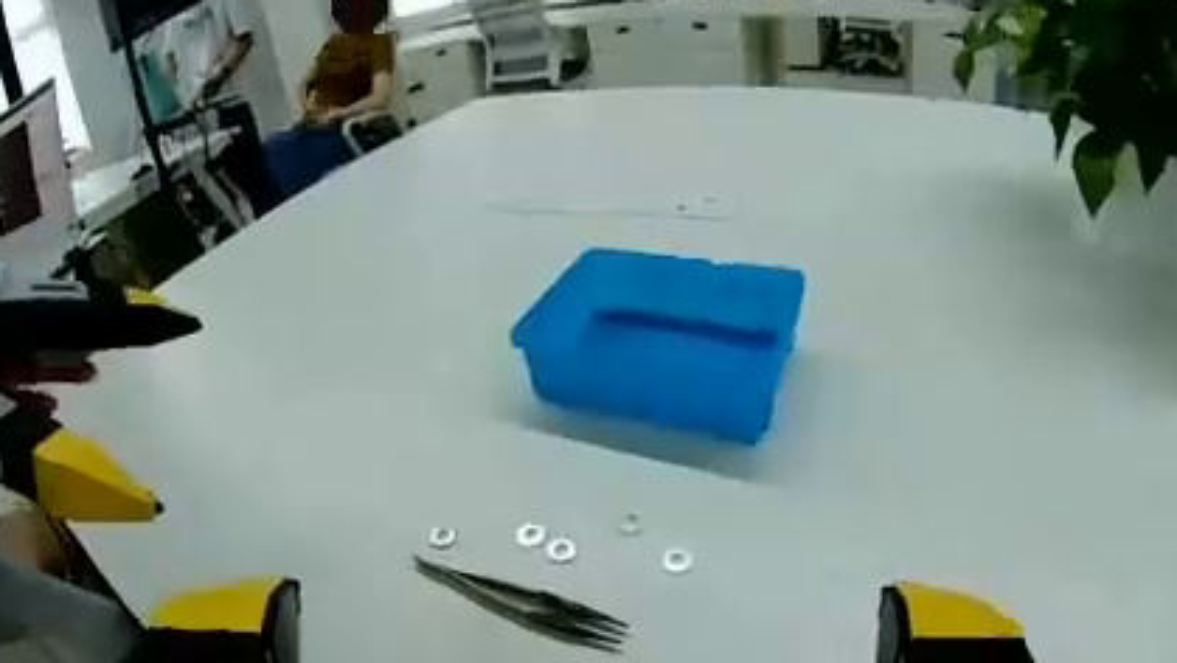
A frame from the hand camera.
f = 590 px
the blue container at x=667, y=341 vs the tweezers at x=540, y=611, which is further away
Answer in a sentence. Of the blue container at x=667, y=341 and the tweezers at x=540, y=611, the more remote from the camera is the blue container.
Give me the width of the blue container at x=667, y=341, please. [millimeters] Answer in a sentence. Measured across, the blue container at x=667, y=341 comes to 175 millimeters.
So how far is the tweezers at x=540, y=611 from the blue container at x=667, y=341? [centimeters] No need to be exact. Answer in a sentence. As the crow flies, the tweezers at x=540, y=611 to the blue container at x=667, y=341 is 22 centimeters.
